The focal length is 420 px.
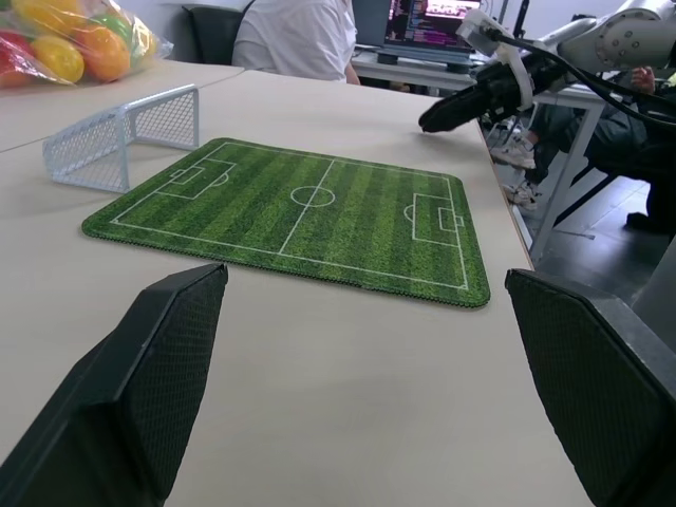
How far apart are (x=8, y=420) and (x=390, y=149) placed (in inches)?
15.28

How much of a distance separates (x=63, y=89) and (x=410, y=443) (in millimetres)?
607

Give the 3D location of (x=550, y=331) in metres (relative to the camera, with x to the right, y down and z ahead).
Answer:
(0.043, 0.015, 0.083)

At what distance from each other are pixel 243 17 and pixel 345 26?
284mm

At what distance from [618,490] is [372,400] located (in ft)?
0.340

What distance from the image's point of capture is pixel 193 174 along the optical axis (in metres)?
0.327

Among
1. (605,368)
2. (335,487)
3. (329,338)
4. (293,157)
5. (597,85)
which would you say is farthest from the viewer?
(597,85)

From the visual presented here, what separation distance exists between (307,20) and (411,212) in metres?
0.929

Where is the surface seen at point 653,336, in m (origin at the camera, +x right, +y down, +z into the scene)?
(0.051, 0.013, 0.065)

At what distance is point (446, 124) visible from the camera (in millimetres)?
494

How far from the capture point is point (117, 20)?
59.7cm

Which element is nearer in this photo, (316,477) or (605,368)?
(605,368)

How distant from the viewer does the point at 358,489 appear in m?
0.130

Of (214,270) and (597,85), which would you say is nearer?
(214,270)

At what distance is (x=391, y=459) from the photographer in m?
0.141

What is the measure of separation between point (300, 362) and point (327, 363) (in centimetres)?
1.2

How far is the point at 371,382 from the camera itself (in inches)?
6.65

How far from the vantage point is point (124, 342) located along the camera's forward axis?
6.4 centimetres

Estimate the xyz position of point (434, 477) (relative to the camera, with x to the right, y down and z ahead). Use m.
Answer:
(0.032, 0.074, 0.136)

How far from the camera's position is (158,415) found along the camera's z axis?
0.215 feet

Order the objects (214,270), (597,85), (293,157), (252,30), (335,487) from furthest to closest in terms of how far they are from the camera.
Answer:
1. (252,30)
2. (597,85)
3. (293,157)
4. (335,487)
5. (214,270)

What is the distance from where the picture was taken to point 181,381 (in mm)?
74
